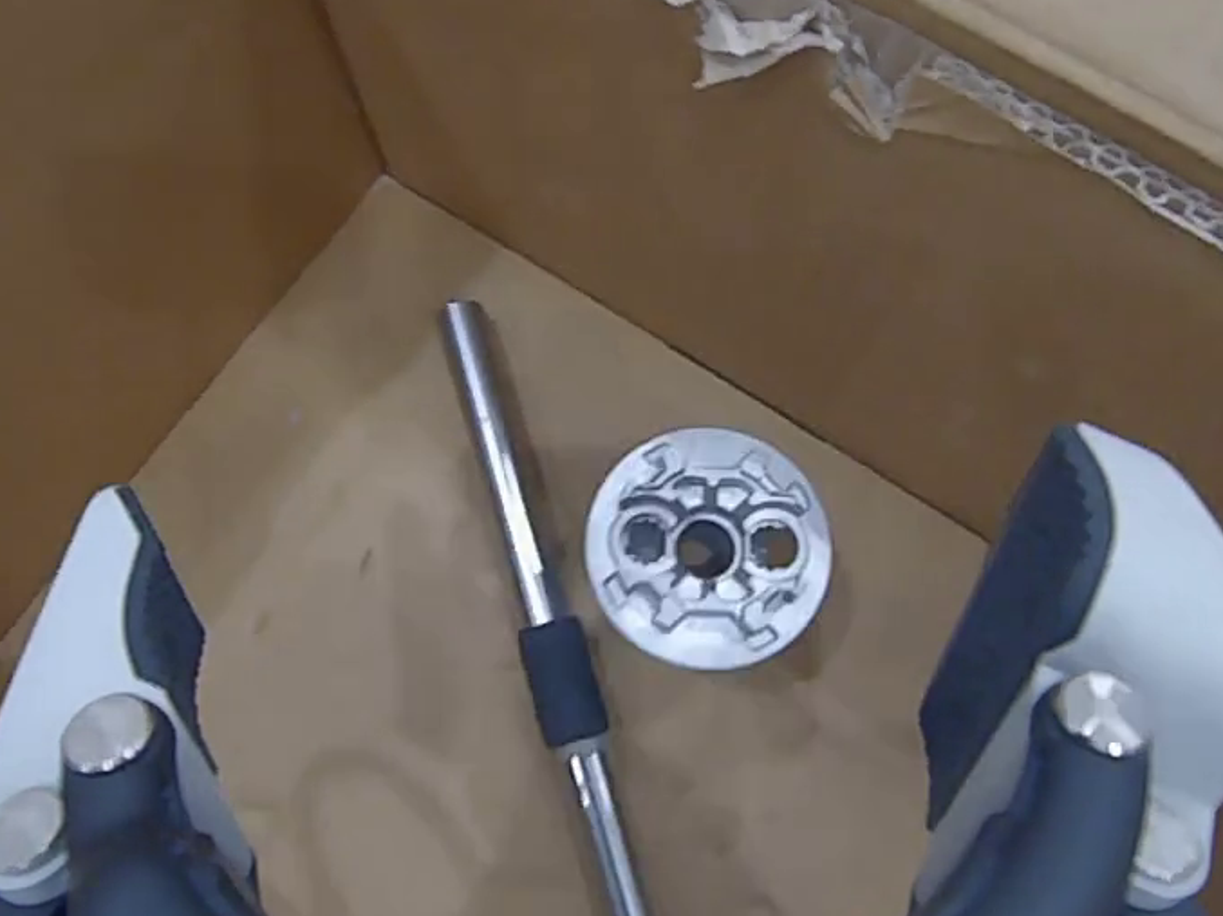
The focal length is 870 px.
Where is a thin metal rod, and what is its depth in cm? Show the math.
Position in the image: (468, 338)
Endpoints: (457, 302), (545, 625)
Size in pixels = sqrt((545 - 457)**2 + (625 - 302)**2) = 335 px
Real size ~ 10.0 cm
Distance = focal length * real size / size in pixels = 870 * 10.0 / 335 = 26.0 cm
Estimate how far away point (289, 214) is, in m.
0.26
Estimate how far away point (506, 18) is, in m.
0.18
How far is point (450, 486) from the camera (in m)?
0.27
